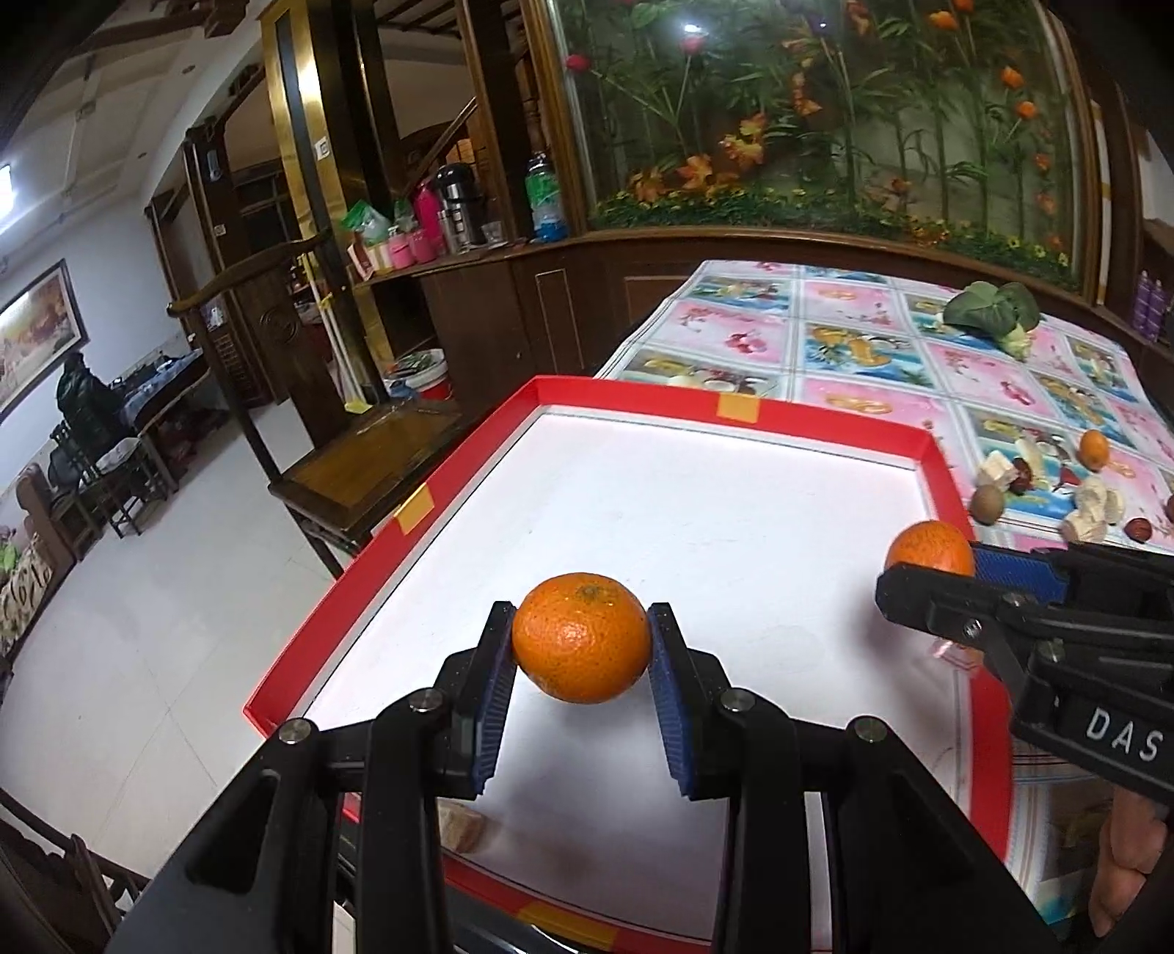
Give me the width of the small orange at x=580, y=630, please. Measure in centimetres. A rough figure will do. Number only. 3
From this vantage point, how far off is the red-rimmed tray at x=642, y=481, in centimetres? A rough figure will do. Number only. 24
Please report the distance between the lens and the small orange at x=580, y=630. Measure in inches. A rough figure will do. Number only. 4
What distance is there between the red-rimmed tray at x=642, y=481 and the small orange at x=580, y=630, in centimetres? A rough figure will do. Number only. 15
